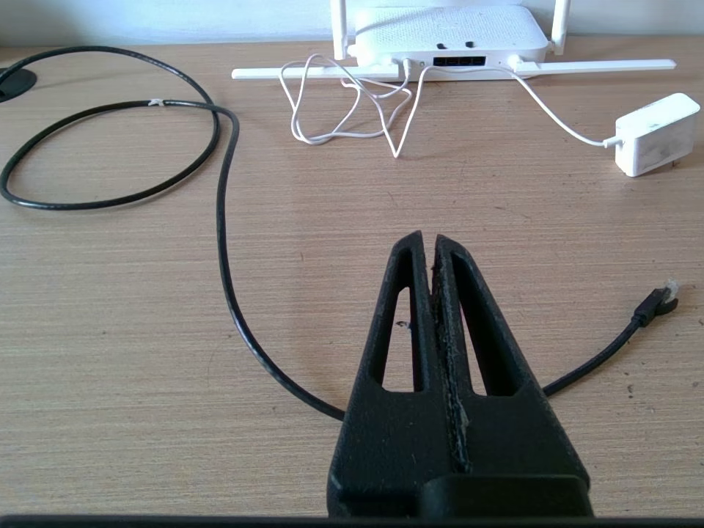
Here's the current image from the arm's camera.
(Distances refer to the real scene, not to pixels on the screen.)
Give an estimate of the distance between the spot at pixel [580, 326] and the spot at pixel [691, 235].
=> 12.9 centimetres
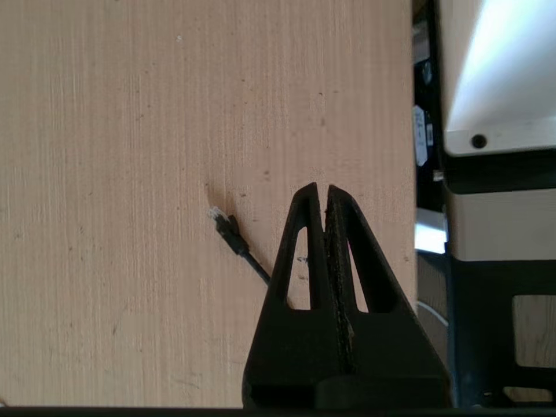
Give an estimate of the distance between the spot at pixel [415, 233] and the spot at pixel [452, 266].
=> 4.4 centimetres
